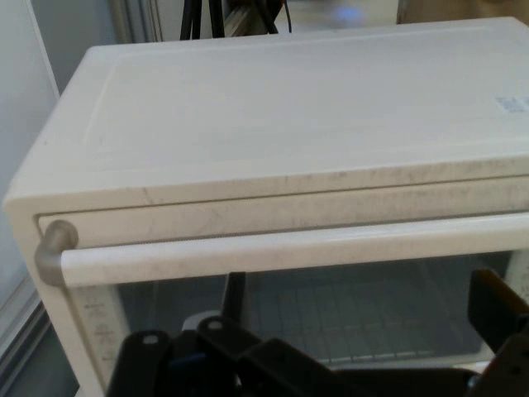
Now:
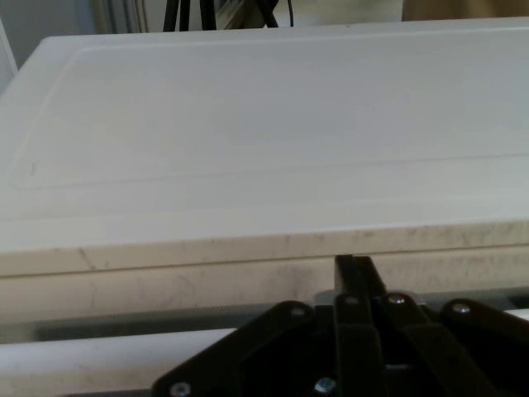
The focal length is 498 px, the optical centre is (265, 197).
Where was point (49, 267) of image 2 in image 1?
[121, 202]
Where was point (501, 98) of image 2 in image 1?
[451, 82]
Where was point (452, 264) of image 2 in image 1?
[404, 197]
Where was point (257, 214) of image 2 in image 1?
[264, 164]
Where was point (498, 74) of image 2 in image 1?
[452, 64]
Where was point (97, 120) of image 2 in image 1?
[142, 107]
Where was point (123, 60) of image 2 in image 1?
[156, 63]
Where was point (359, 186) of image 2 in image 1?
[338, 145]
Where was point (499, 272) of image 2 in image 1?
[439, 203]
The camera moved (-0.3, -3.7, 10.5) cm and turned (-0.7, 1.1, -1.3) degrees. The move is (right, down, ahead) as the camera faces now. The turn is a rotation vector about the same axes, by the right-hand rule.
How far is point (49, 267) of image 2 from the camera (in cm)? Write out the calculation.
Same point in image 1: (121, 202)
Lens distortion: small
With the camera's turn undone = (121, 202) rotated by (0.7, -1.1, 1.3) degrees = (111, 193)
Parallax in y = 193 - 267 = -74 px
Pixels from centre = 193 - 197 = -4 px
Depth = (focal length * move down - pixels from centre * move ahead) / parallax = (498 * (-3.7) - (-4) * 10.5) / (-74) = (-1842.6 - (-42)) / (-74) = -1800.6 / (-74) = 24.3 cm
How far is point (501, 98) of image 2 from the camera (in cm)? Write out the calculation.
Same point in image 1: (451, 82)
Lens distortion: small
With the camera's turn undone = (451, 82) rotated by (0.7, -1.1, 1.3) degrees = (443, 81)
Parallax in x = 443 - 501 = -58 px
Pixels from centre = 443 - 265 = 178 px
Depth = (focal length * move right - pixels from centre * move ahead) / parallax = (498 * (-0.3) - 178 * 10.5) / (-58) = (-149.4 - 1869) / (-58) = -2018.4 / (-58) = 34.8 cm
